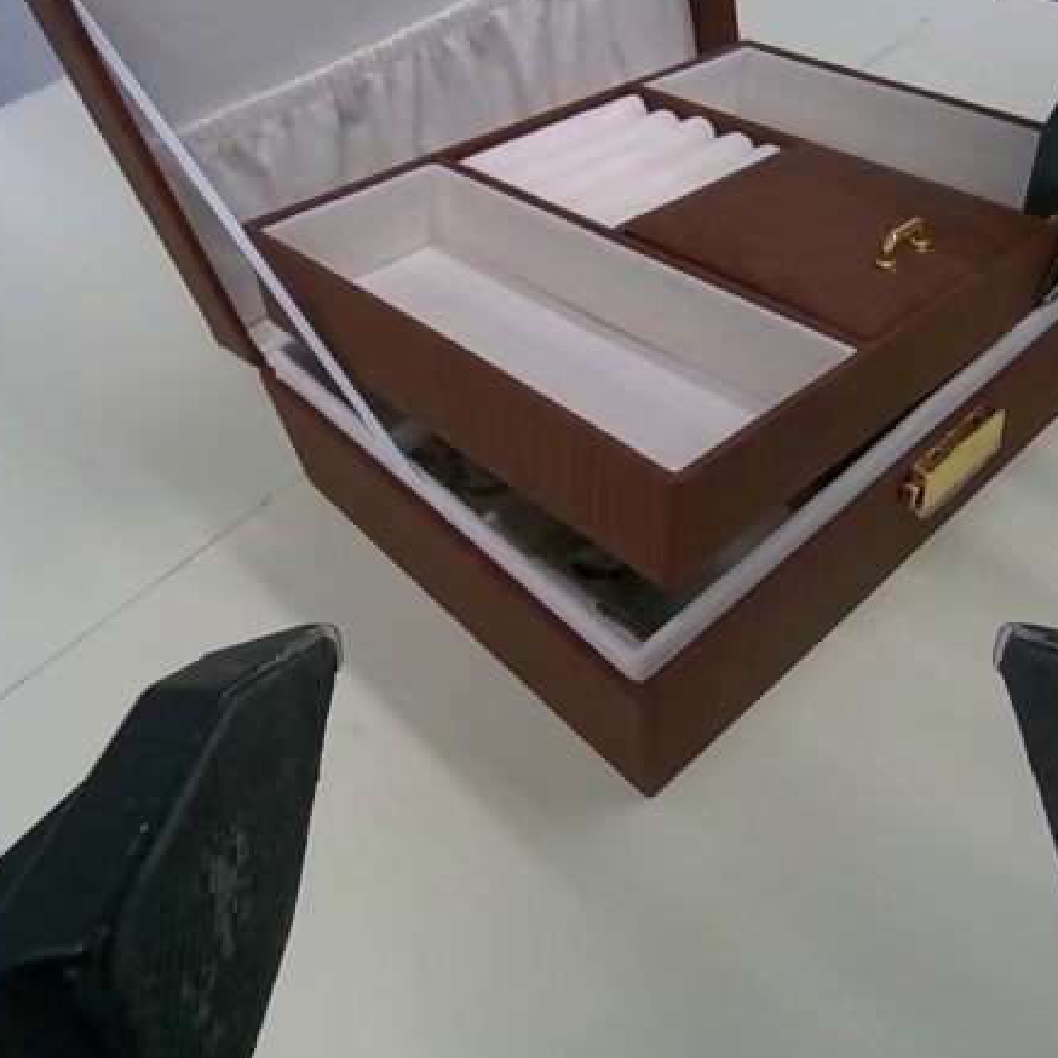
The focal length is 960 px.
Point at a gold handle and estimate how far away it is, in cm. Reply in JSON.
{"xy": [969, 444], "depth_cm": 25.0}
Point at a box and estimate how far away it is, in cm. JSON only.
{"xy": [652, 357], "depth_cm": 23.9}
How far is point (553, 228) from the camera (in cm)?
25.3
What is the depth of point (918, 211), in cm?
25.8
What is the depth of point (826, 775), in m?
0.246
